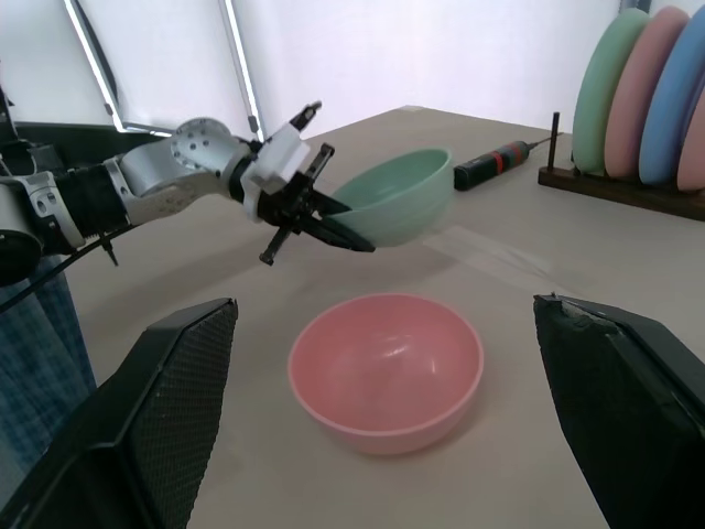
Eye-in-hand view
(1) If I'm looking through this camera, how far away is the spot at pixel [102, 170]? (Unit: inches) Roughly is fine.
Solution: The camera is 15 inches from the spot at pixel [102, 170].
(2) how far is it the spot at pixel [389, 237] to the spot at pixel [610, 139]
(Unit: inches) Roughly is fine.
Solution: Around 12 inches.
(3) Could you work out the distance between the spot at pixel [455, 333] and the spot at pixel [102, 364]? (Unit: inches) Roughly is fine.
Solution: Approximately 12 inches.
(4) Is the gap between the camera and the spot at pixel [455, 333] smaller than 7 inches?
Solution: No.
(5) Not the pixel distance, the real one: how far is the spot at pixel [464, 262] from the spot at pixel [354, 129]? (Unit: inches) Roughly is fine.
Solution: Approximately 21 inches.
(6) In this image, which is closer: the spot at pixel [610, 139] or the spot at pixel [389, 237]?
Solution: Looks like the spot at pixel [389, 237].
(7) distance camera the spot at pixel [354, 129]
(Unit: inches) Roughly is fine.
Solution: I'd estimate 35 inches.
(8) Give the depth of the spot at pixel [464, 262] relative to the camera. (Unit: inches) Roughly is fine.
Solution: Depth: 18 inches.
